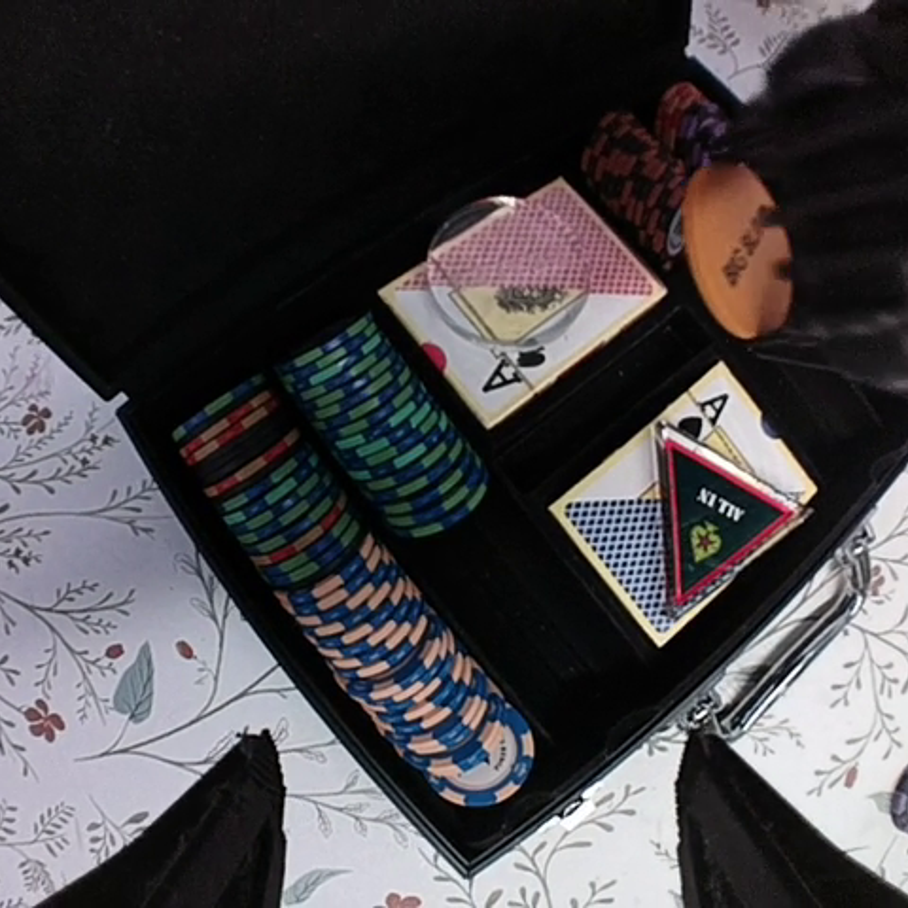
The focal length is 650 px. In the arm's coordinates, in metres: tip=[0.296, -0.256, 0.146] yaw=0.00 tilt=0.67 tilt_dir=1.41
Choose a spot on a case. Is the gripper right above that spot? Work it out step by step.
Case: pixel (184, 180)
Where the gripper would land: (441, 678)
Error right in the picture ≈ -0.084 m
Error up in the picture ≈ 0.148 m
Picture right, in the arm's axes = (cos(yaw), sin(yaw)) = (cos(0.00), sin(0.00)) = (1.000, 0.000)
Picture up, in the arm's axes = (-sin(yaw), cos(yaw)) = (0.000, 1.000)
Move = error right * picture right + error up * picture up = -0.084 * (1.000, 0.000) + 0.148 * (0.000, 1.000) = (-0.084, 0.148) m
Target = tip + move = (0.296, -0.256) + (-0.084, 0.148) = (0.212, -0.108) m
Length of the move = sqrt((-0.084)^2 + 0.148^2) = 0.170 m
Lined up (within 0.02 m)? 0.170 >= 0.02, so no
